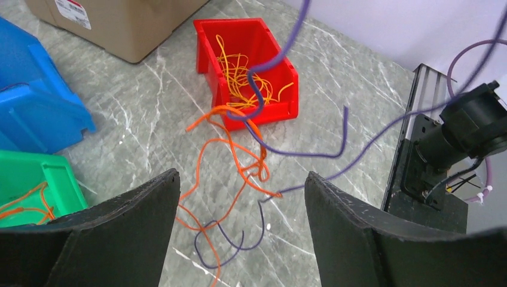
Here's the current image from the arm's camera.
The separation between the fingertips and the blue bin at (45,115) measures 24.3 centimeters.
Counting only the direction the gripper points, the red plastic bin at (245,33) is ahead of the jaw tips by 34.8 centimeters.
